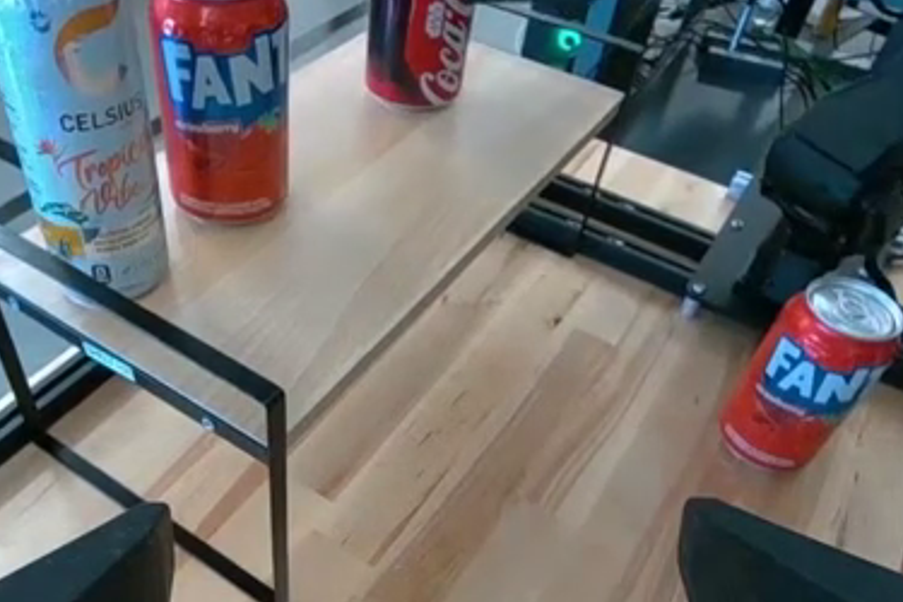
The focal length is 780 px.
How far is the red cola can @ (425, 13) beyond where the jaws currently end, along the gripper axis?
0.428 m.

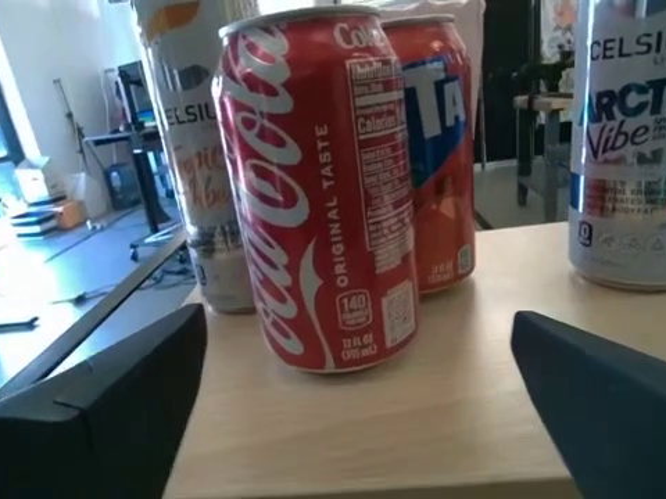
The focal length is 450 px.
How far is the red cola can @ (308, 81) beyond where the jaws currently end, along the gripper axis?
0.043 m.

